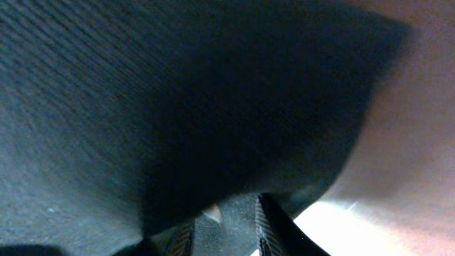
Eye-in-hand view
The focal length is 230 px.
Distance between end-effector fingertips and the black fabric seen at [182, 104], in mm?
48 mm
